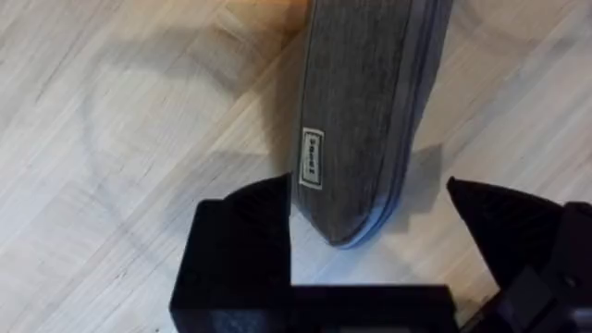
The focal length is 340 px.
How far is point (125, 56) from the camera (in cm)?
22.0
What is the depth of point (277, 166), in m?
0.253
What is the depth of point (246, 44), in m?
0.230
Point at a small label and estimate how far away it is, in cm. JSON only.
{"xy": [311, 167], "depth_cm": 21.1}
